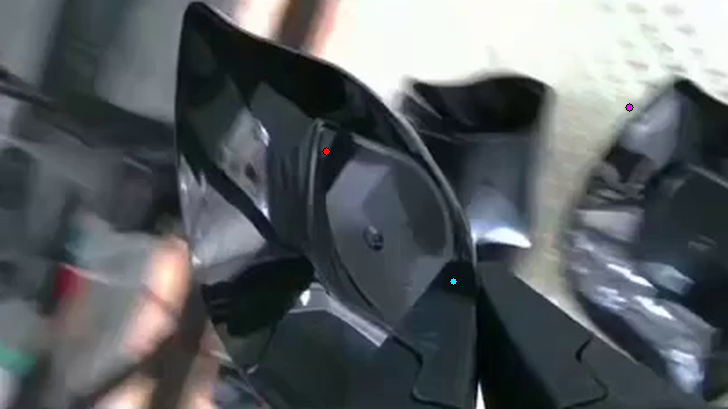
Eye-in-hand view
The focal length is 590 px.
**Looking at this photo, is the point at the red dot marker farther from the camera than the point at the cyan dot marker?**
Yes

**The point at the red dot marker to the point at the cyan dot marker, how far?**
0.045 m

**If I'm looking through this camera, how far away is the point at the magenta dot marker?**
0.230 m

